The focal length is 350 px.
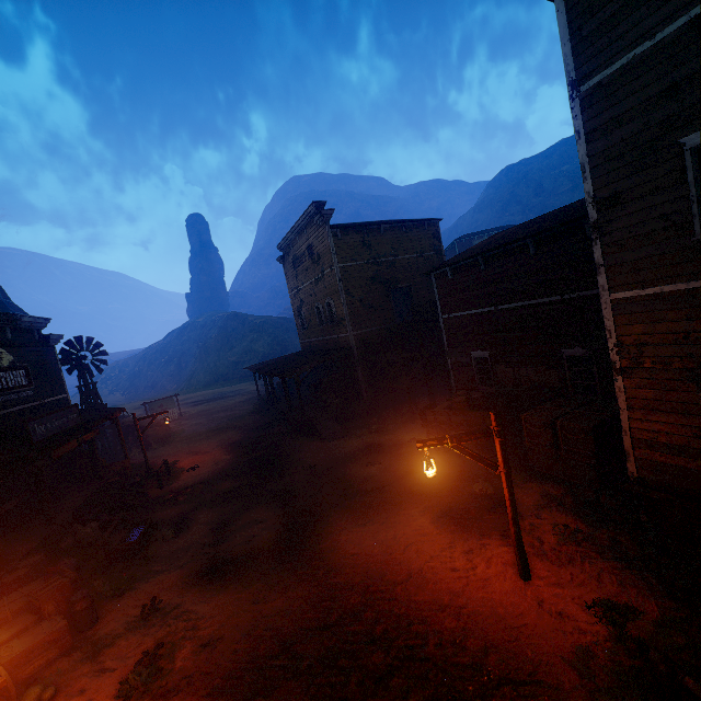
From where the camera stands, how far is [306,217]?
21922 mm

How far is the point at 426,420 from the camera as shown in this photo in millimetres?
14438

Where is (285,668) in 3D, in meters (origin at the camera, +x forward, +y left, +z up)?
(6.07, 1.13, -5.51)

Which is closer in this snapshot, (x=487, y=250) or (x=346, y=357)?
(x=487, y=250)

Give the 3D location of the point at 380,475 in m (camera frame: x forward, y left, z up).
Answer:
(12.66, -1.09, -4.53)

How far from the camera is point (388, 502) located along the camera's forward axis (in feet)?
35.4

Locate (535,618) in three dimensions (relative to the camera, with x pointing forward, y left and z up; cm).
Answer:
(601, -316, -459)

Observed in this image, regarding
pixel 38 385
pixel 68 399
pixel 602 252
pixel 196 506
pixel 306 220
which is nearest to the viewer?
pixel 602 252

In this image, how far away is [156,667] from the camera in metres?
6.62

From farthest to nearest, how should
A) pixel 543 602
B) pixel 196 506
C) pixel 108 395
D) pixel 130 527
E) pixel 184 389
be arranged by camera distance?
pixel 108 395, pixel 184 389, pixel 196 506, pixel 130 527, pixel 543 602

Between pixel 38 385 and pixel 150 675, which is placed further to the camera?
pixel 38 385

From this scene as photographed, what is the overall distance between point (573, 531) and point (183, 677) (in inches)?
326

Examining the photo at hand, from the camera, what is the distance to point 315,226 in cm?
2136

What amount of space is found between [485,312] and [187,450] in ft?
62.3

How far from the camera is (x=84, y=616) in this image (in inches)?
315

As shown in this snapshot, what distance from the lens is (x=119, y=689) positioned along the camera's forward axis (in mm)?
6332

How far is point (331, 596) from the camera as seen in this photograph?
7.49m

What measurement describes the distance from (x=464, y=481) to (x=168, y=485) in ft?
43.4

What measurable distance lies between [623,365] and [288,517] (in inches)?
388

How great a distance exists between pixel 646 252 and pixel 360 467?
10.9m

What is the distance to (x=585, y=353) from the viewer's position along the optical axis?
1062 cm

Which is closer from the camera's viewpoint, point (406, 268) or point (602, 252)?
point (602, 252)

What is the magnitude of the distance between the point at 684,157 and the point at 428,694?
9.26 m
